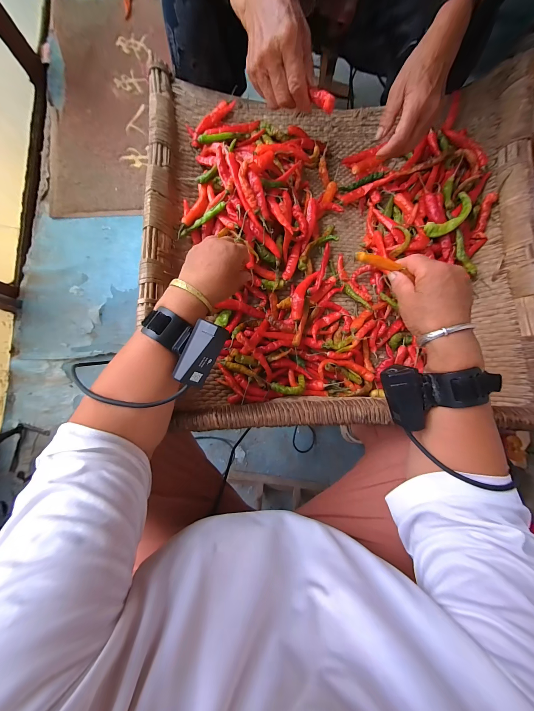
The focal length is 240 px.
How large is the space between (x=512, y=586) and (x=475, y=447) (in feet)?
0.347

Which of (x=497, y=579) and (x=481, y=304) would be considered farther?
(x=481, y=304)

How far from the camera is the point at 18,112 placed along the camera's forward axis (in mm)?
767

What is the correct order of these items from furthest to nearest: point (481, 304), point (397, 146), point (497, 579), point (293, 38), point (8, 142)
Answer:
point (8, 142)
point (481, 304)
point (397, 146)
point (293, 38)
point (497, 579)

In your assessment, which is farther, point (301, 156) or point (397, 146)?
point (301, 156)

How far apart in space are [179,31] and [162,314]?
49.6 cm

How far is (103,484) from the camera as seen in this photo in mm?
202

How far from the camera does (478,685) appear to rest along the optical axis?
0.158 m

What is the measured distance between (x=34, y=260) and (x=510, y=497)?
3.885ft

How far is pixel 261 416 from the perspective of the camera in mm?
312

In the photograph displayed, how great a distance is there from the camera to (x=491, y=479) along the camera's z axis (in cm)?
23.9

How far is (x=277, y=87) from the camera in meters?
0.312

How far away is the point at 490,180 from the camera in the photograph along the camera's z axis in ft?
1.382

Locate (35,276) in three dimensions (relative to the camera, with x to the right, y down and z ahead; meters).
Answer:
(-0.718, -0.246, 0.757)

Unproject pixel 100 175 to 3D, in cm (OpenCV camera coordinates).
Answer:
(-54.9, -59.5, 80.5)

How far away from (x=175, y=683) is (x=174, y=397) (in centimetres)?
18.9

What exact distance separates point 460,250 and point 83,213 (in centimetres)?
104.5

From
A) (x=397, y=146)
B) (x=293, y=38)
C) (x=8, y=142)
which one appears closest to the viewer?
(x=293, y=38)

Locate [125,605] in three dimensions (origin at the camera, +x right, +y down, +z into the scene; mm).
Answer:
(-97, 173, 168)

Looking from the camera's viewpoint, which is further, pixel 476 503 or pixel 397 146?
pixel 397 146

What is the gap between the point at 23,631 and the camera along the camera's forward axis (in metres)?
0.124

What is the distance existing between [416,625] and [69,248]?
3.585ft

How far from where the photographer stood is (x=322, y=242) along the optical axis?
1.433ft
